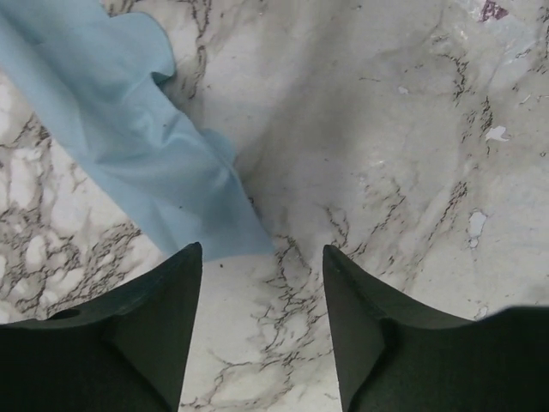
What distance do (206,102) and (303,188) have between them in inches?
2.21

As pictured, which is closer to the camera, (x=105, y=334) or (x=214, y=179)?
(x=105, y=334)

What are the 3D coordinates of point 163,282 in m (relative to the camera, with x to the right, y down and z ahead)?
(-0.034, 0.021, 0.099)

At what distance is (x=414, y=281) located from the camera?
171mm

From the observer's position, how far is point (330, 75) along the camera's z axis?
0.134m

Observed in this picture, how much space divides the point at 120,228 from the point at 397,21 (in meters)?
0.155

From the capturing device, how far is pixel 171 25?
0.427 ft

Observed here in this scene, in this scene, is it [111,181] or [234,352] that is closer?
[111,181]

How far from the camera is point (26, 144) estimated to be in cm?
15.4

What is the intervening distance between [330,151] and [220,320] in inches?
4.44

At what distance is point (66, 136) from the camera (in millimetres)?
128

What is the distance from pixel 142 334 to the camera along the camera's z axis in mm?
82

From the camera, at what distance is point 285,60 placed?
133mm

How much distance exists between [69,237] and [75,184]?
32 millimetres

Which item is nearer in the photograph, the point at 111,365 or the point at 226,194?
the point at 111,365

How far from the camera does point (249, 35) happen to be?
130 millimetres

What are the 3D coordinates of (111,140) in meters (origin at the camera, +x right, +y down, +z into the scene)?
(-0.064, -0.027, 0.129)
